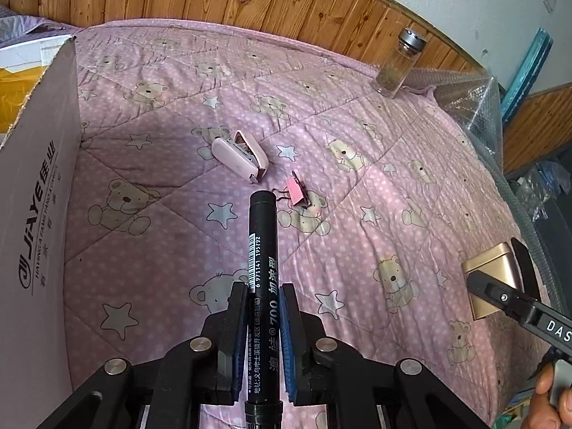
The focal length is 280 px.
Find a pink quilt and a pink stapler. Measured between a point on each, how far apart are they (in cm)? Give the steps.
Pink quilt: at (404, 199), depth ≈ 33.3 cm
Pink stapler: at (240, 152), depth ≈ 27.9 cm
Gap across the image ≈ 21.3 cm
Depth gap = 33.3 − 27.9 = 5.4 cm
Straight-line distance = √(gap across the image² + depth gap²) = √(21.3² + 5.4²) = 22.0 cm
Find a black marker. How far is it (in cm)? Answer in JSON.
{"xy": [263, 407], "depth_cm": 9.2}
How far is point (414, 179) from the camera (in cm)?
39.0
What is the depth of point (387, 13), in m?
0.501
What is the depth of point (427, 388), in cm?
5.5
